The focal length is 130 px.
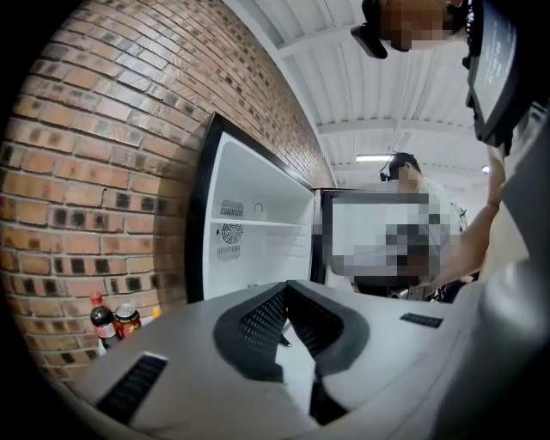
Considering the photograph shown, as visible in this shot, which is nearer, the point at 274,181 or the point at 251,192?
the point at 274,181

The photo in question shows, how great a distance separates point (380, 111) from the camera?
4.648 ft

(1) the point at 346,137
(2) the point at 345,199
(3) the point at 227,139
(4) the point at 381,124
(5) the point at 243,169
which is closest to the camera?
(3) the point at 227,139

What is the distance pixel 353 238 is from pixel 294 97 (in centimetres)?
149.0

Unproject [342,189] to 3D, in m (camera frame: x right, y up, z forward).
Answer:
(0.202, 0.091, 0.424)

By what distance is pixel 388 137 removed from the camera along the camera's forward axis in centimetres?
187.0

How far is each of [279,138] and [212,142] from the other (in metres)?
0.906

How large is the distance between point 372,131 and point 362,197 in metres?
2.425

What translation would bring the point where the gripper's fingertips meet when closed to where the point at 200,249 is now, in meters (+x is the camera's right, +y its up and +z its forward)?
(-0.102, 0.015, 0.019)

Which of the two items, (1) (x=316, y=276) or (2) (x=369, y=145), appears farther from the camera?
(2) (x=369, y=145)

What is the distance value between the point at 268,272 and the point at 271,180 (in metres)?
0.387

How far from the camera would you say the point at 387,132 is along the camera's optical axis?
1.745 metres

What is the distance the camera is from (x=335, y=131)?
1.965 metres

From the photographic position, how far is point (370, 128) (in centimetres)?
170.0

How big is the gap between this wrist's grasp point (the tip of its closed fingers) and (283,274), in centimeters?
41.2

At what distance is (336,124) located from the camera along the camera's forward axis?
76.71 inches

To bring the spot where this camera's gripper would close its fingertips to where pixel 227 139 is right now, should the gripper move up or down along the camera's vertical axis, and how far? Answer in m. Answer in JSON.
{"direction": "up", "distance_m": 0.155}

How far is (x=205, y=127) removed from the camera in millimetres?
131

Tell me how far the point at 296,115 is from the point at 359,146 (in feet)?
6.615

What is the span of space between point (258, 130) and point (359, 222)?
72.1cm

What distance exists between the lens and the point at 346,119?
5.936 ft

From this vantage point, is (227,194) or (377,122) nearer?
(227,194)

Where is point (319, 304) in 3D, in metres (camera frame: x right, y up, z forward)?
(0.021, -0.053, 0.067)

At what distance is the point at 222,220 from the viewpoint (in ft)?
0.669

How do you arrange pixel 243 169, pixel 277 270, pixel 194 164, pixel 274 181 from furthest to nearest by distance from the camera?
pixel 277 270, pixel 274 181, pixel 243 169, pixel 194 164

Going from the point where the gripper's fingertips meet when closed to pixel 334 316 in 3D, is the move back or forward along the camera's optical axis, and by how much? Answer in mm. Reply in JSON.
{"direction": "back", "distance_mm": 55}

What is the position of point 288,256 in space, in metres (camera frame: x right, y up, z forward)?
(0.017, -0.155, 0.479)
